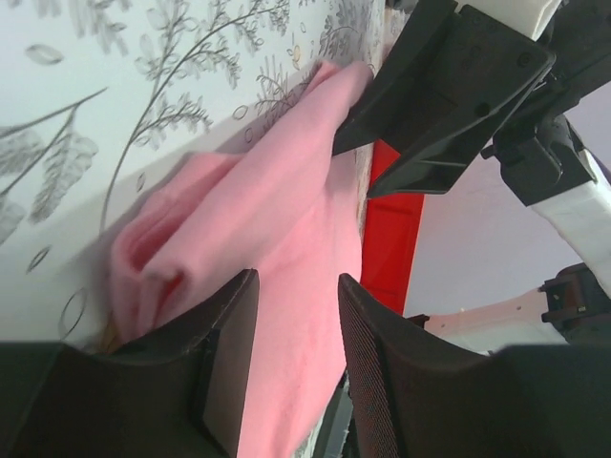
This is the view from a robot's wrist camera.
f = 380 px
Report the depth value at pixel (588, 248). I'd say 0.371 metres.
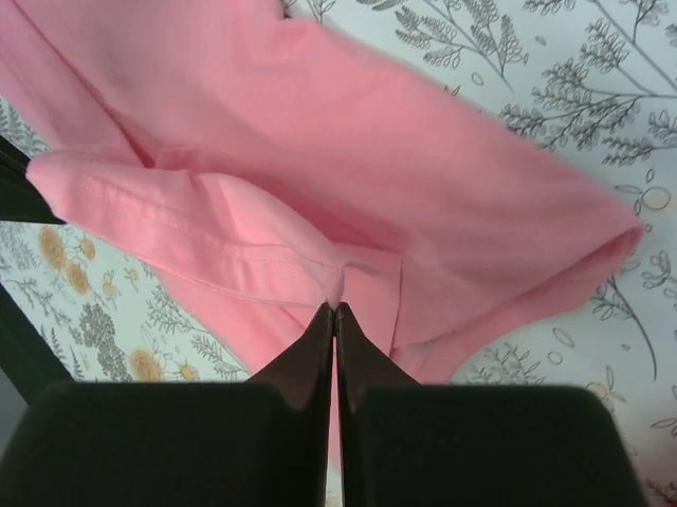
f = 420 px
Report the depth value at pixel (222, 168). I'd say 0.250 metres.
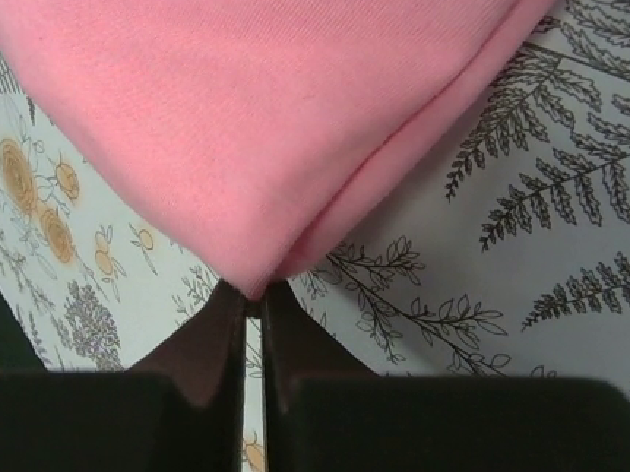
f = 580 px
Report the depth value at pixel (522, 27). I'd say 0.096 metres.
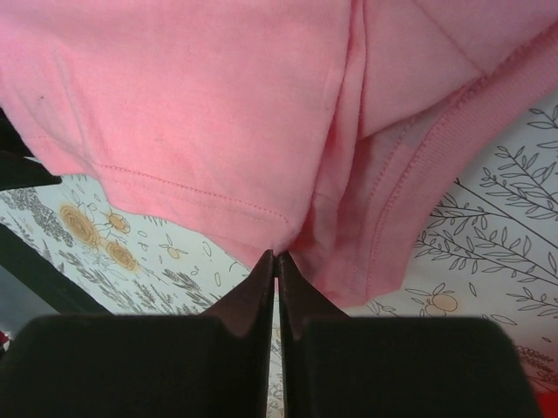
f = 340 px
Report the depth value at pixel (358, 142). I'd say 0.118 metres.
